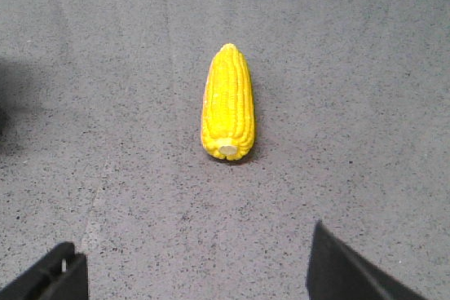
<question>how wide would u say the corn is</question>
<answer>To fit around the corn, the fingers should spread 0.048 m.</answer>
